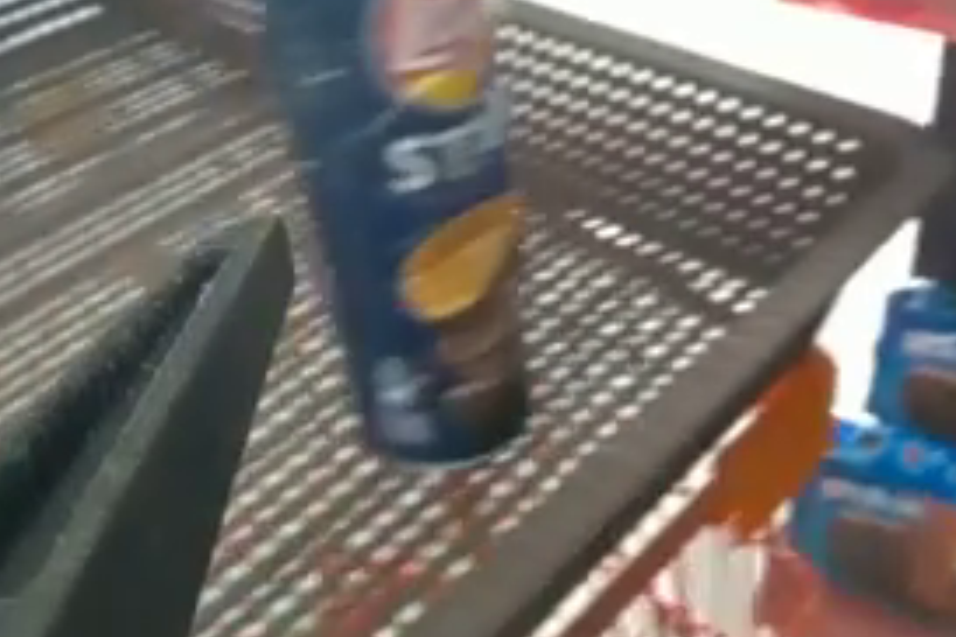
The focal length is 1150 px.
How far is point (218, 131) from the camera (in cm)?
55.3
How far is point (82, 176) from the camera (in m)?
0.537
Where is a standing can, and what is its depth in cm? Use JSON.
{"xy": [400, 141], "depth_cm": 29.5}
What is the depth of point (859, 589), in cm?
68.7
